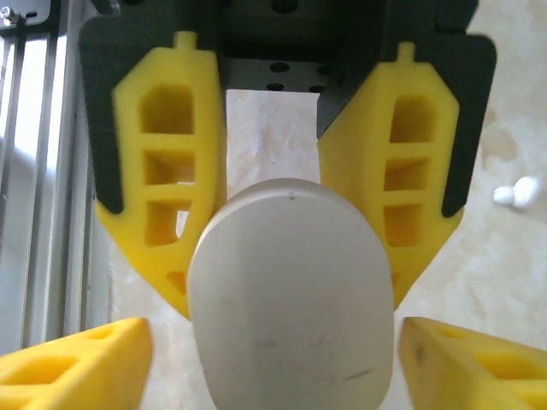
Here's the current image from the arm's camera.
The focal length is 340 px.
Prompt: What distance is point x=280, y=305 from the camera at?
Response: It's roughly 2.5 inches from the lens.

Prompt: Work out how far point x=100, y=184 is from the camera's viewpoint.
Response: Somewhere near 2.7 inches.

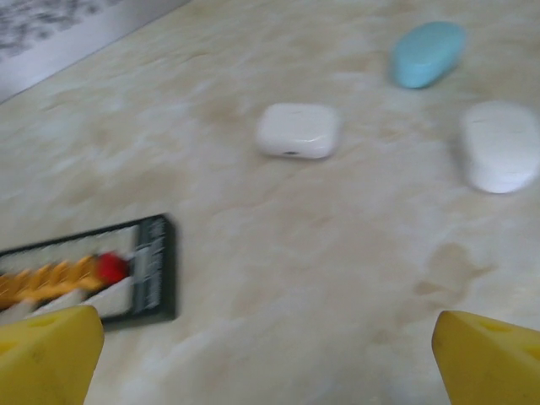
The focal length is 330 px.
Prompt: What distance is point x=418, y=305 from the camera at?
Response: It's roughly 7.0 inches from the lens.

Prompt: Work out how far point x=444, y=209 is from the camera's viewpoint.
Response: Somewhere near 8.0 inches.

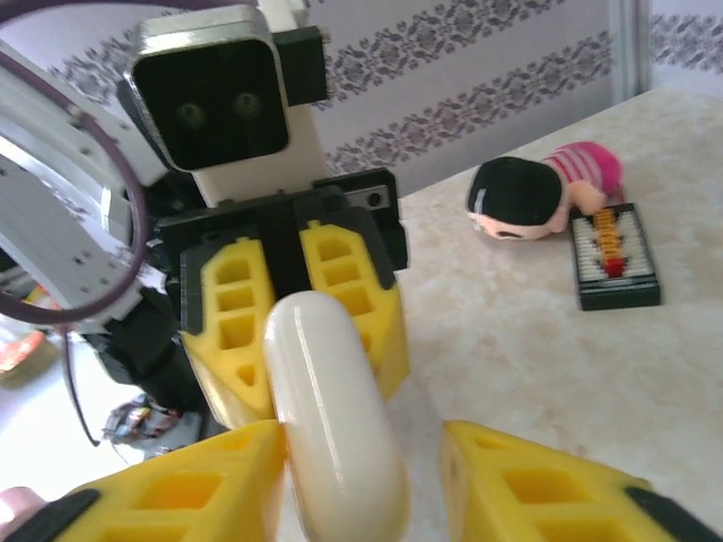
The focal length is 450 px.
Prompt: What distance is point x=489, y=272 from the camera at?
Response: It's roughly 20.0 inches from the lens.

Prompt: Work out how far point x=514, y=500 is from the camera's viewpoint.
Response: Somewhere near 2.4 inches.

